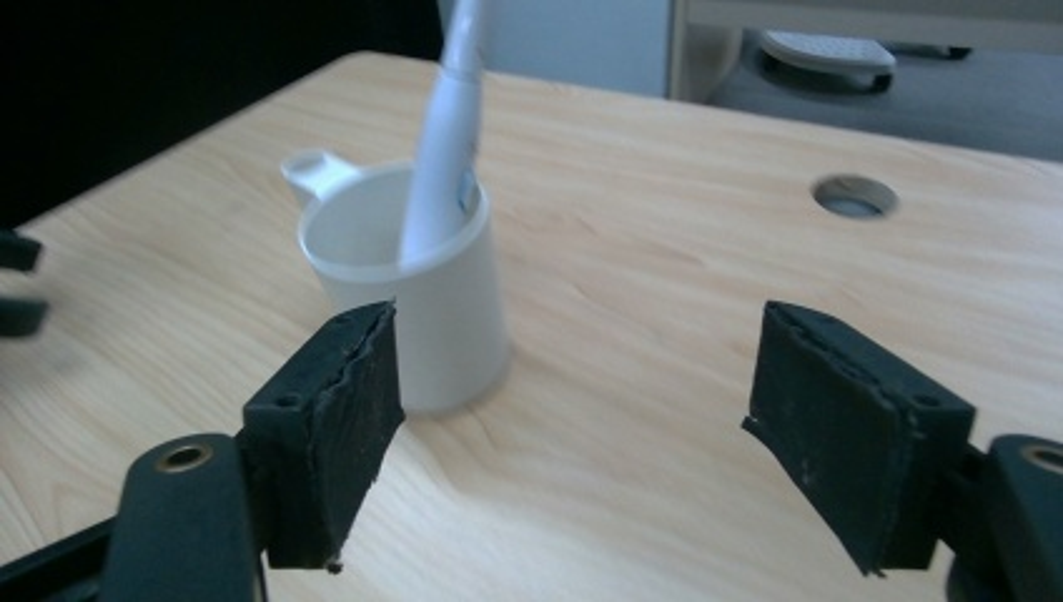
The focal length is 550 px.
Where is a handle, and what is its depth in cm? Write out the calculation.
Location: (314, 169)
Edge pixels: (293, 188), (337, 159)
Size in pixels = √((337 − 293)² + (188 − 159)²) = 53 px
True size ≈ 2.4 cm
Depth = focal length × true size / size in pixels = 550 × 2.4 / 53 = 24.9 cm
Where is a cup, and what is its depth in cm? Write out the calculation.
Location: (452, 339)
Edge pixels: (380, 166), (440, 412)
Size in pixels = √((440 − 380)² + (412 − 166)²) = 253 px
True size ≈ 11.7 cm
Depth = focal length × true size / size in pixels = 550 × 11.7 / 253 = 25.4 cm
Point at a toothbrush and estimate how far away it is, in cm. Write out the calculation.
Location: (445, 181)
Edge pixels: (421, 127), (478, 137)
Size in pixels = √((478 − 421)² + (137 − 127)²) = 58 px
True size ≈ 2.2 cm
Depth = focal length × true size / size in pixels = 550 × 2.2 / 58 = 20.9 cm
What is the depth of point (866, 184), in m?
0.354
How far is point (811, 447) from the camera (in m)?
0.084
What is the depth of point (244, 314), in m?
0.329
